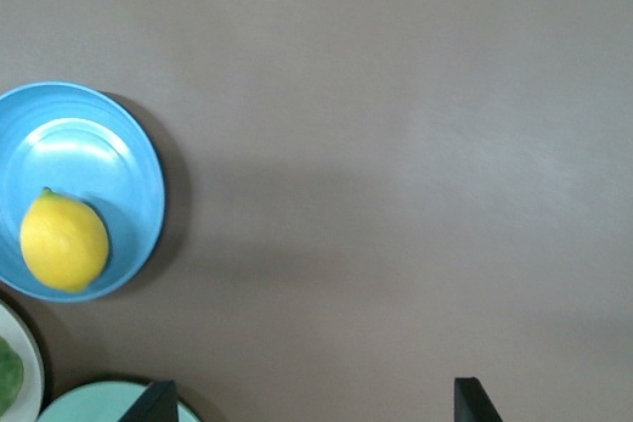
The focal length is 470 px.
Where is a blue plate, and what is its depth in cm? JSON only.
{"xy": [71, 134], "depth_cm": 43.2}
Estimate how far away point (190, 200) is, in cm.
43.3
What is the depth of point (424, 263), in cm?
42.2
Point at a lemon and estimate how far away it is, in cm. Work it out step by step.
Pixel: (63, 241)
Edges: (47, 285), (80, 202)
Apparent span = sqrt((80 - 47)**2 + (285 - 202)**2) = 89 px
Physical span ~ 7.4 cm
Depth = focal length * physical span / apparent span = 470 * 7.4 / 89 = 39.1 cm
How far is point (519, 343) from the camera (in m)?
0.422
